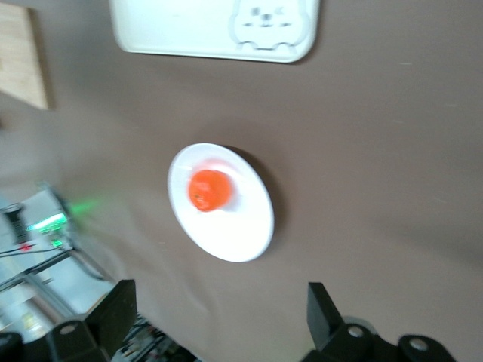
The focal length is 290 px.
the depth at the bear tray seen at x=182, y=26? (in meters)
Its depth is about 0.459 m.
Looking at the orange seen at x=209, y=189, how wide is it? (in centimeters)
About 7.9 cm, judging by the image.
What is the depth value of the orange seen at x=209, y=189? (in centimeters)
It's 47.7 cm away.
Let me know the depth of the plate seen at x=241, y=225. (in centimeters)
It's roughly 52.9 cm from the lens.
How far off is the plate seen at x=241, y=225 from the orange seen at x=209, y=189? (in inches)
Best guess: 3.9 in.
